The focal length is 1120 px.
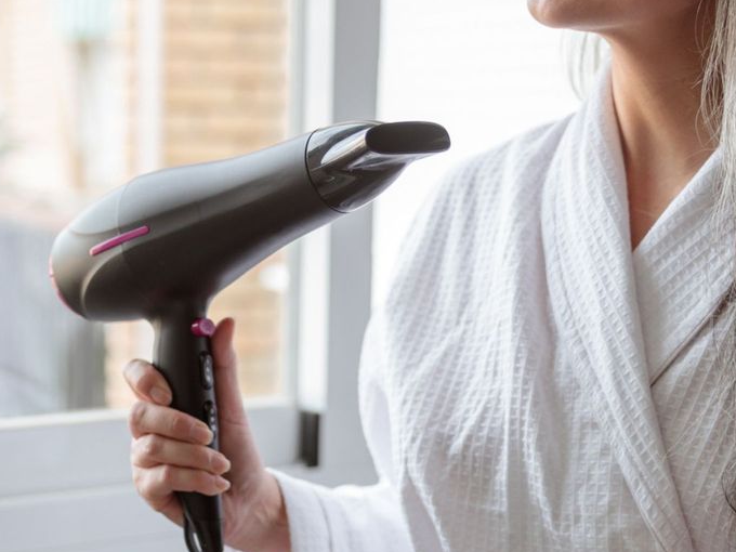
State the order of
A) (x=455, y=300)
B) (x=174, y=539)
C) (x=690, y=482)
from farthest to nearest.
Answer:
(x=174, y=539) > (x=455, y=300) > (x=690, y=482)

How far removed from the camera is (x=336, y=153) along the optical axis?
79cm

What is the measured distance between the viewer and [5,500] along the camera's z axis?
113 centimetres

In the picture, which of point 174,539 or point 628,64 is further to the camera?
point 174,539

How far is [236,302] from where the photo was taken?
1446 millimetres

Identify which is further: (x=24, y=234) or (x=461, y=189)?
(x=24, y=234)

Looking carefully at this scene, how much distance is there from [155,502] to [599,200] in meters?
0.44

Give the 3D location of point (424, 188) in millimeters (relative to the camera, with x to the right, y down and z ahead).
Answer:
(66, -101, 1301)

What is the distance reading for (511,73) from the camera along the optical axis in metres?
1.29

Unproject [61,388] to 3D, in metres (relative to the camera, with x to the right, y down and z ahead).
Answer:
(-0.36, 0.13, 1.32)

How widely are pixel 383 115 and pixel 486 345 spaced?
0.43m

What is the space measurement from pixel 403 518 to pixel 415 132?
36 cm

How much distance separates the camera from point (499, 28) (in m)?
1.28

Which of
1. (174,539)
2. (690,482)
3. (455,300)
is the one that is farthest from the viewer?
(174,539)

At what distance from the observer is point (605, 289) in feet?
2.85

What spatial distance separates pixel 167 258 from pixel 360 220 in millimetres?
427

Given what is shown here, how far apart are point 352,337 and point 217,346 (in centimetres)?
35

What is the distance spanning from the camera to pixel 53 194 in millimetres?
1407

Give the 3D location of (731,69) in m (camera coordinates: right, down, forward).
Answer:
(0.27, -0.15, 0.83)

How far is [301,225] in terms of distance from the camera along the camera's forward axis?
0.84 m

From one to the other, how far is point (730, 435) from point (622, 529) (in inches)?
4.1

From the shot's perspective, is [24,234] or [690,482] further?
[24,234]

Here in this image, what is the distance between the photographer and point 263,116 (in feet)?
4.57
